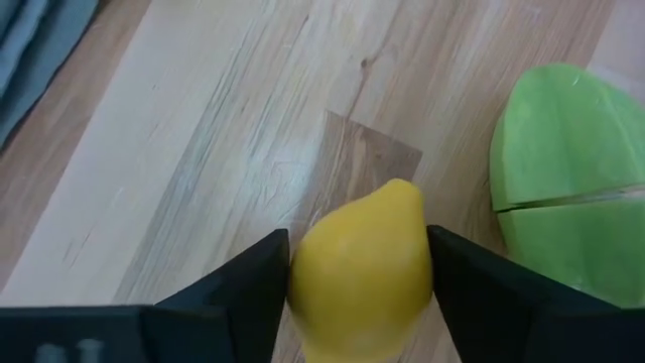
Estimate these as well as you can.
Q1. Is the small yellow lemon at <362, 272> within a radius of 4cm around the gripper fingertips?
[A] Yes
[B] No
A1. A

